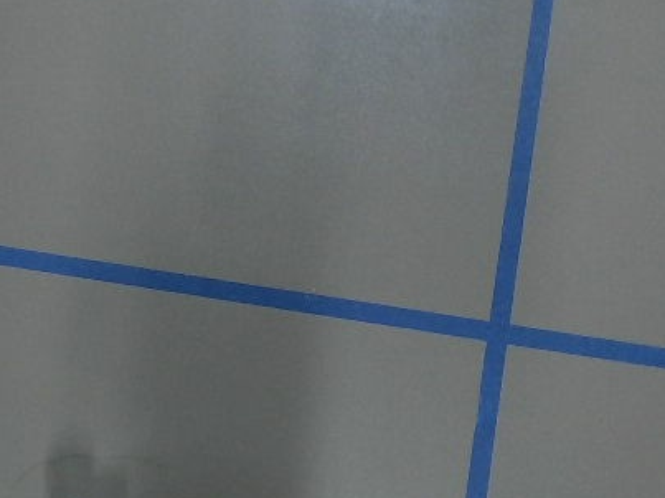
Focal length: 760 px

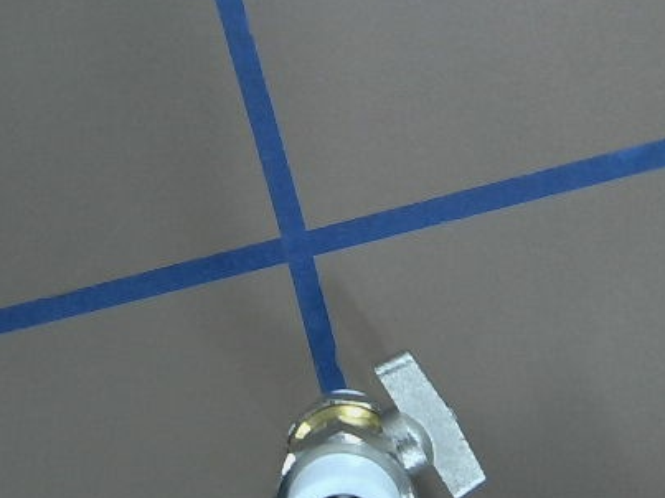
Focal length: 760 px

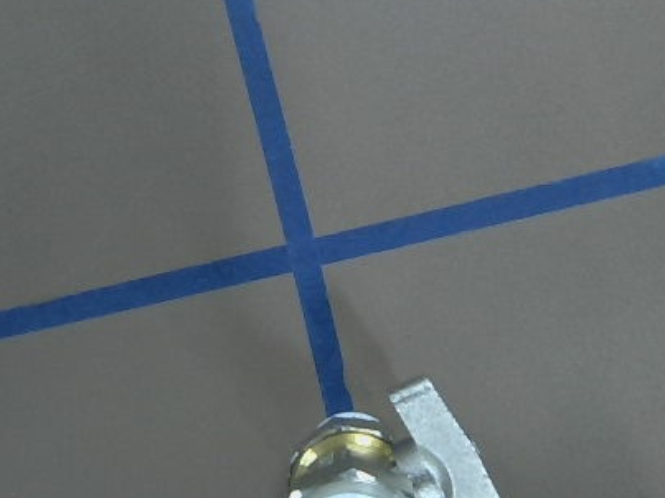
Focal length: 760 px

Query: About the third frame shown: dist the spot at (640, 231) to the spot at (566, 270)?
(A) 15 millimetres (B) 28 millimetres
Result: B
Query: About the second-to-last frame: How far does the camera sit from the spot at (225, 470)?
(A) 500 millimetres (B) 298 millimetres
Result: B
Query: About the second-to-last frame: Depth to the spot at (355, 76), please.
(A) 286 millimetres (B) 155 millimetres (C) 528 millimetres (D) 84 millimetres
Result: A
